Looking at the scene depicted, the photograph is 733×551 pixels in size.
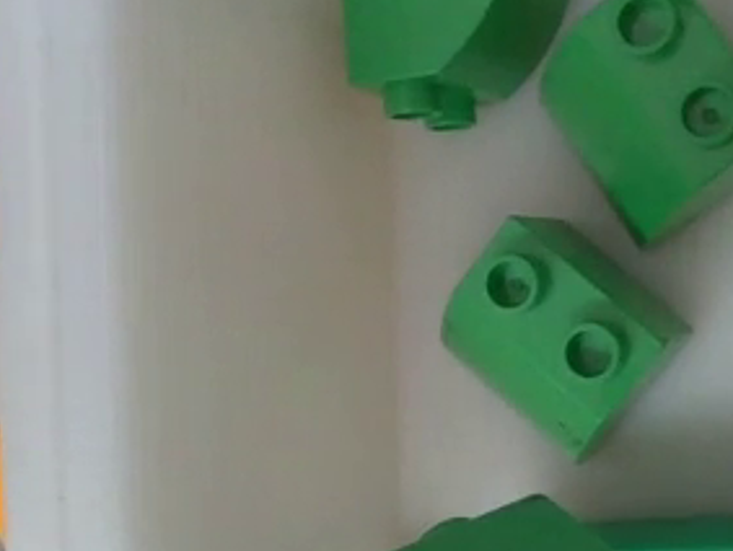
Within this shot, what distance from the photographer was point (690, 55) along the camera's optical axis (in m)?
0.143

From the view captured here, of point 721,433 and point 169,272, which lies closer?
point 169,272

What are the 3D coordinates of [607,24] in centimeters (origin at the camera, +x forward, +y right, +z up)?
(14.7, 3.5, 3.7)

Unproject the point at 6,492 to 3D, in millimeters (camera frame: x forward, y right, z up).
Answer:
(141, -47, -29)

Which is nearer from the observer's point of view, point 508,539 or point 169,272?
point 508,539

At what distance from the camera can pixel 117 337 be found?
133 millimetres

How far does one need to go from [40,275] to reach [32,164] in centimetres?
1.4

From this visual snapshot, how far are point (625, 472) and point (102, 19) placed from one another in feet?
0.368

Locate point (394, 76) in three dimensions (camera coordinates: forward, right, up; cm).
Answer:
(16.1, 0.5, 3.1)

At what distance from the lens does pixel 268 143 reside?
15.6cm

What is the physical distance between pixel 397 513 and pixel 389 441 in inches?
0.58

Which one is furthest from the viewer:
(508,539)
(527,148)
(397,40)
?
(527,148)

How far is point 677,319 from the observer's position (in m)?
0.168

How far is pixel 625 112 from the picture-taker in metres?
0.149

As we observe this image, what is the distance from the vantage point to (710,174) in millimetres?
143

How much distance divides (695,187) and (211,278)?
70 millimetres

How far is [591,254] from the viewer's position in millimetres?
167

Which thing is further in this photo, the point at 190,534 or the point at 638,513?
the point at 638,513

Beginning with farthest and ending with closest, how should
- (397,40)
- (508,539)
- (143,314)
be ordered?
1. (397,40)
2. (143,314)
3. (508,539)

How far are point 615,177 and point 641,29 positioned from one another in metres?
0.022

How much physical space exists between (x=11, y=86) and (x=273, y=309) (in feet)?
0.153

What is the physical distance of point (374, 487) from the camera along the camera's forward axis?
0.611ft

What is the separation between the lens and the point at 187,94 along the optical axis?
14.2 cm
